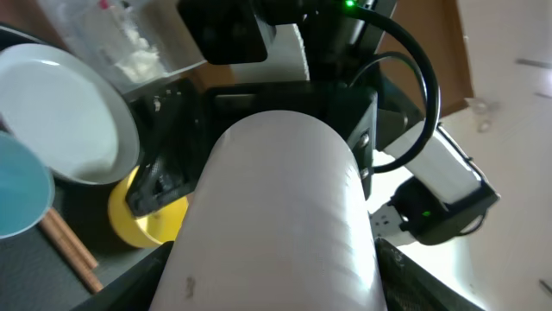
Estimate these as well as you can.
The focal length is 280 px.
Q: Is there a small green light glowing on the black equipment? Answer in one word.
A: Yes
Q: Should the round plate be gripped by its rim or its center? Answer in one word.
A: Rim
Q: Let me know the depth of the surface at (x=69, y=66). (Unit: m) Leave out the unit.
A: 0.380
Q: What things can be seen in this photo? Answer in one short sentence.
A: There is a white plate, a light blue dish, a yellow object, brown sticks, a clear plastic container, a large pale rounded object and black robot equipment with a cable.
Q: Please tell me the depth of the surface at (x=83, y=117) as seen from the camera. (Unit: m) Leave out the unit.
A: 0.378
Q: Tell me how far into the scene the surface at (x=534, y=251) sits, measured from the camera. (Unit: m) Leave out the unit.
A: 3.543
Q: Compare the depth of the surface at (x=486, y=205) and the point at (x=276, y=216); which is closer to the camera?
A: point at (x=276, y=216)
